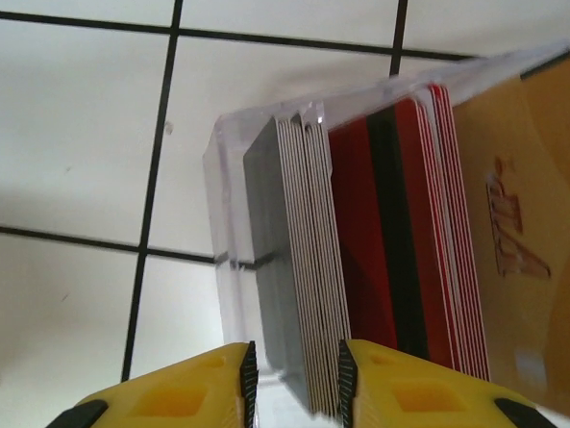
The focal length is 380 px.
Is the point at x=138, y=1 further away from the camera than the point at x=393, y=398? yes
How far away from the viewer does the point at x=117, y=111 sit? Use millimetres. Number only. 174
What distance is the point at x=176, y=118 from the camera at? Use millimetres. Number only. 171
For this image, determine the depth of the point at x=150, y=357. Use millimetres. Number only. 167
